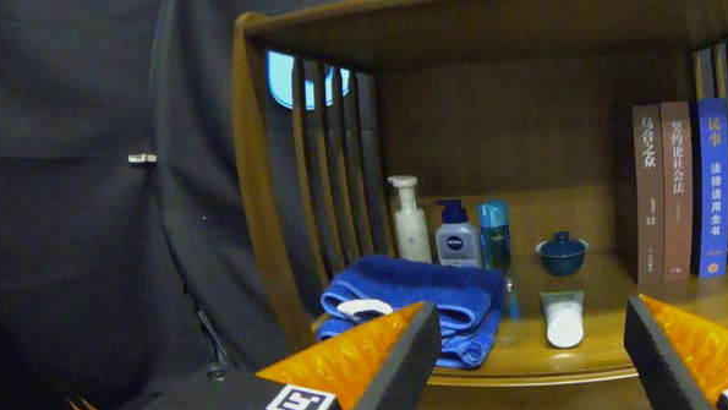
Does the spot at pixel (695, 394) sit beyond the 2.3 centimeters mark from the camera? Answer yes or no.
Yes

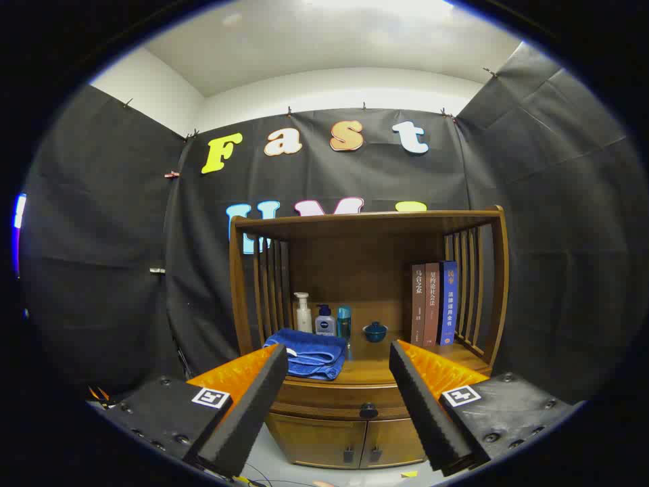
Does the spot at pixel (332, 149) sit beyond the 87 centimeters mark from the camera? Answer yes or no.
Yes

